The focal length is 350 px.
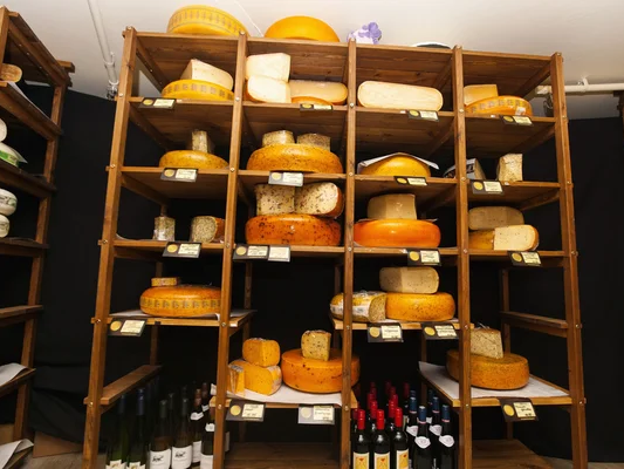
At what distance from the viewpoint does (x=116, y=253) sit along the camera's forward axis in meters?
1.68

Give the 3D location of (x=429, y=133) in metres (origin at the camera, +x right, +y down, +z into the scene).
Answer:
(0.66, -0.57, 1.96)

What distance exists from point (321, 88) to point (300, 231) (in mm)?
810

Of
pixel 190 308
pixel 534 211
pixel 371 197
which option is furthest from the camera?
pixel 534 211

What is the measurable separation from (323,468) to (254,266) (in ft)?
3.77

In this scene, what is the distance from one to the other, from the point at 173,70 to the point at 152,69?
11cm

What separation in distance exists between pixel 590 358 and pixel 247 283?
7.39 ft

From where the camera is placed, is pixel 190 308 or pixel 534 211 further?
pixel 534 211

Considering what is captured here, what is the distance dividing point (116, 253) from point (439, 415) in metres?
1.81

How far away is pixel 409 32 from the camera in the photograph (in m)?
1.98

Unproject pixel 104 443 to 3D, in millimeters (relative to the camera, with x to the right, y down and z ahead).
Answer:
(-1221, 1235, 2141)

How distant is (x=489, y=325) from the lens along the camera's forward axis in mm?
2253

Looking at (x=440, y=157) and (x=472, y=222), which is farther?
(x=440, y=157)

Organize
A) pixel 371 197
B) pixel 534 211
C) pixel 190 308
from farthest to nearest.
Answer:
1. pixel 534 211
2. pixel 371 197
3. pixel 190 308

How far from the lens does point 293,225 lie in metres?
1.65

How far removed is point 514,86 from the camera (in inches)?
79.1

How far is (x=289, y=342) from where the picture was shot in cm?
221

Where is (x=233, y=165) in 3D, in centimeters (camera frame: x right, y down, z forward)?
(-36, -32, 166)

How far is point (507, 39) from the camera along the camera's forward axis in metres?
1.99

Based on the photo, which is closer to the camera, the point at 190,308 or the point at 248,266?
the point at 190,308

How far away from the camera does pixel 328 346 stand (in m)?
1.71

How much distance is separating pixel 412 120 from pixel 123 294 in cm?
202

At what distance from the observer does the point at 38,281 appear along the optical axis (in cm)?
216
